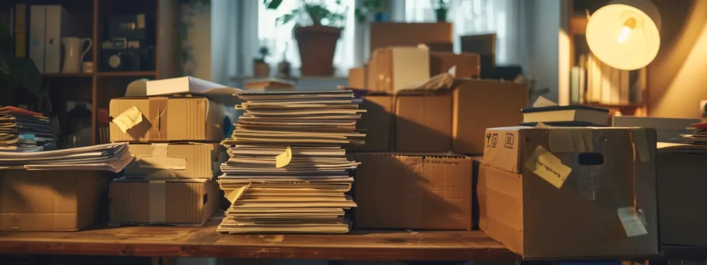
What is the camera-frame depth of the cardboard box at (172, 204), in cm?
139.5
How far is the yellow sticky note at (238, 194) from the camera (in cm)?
129.9
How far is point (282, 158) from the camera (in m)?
1.293
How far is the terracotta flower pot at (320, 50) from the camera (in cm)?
277.7
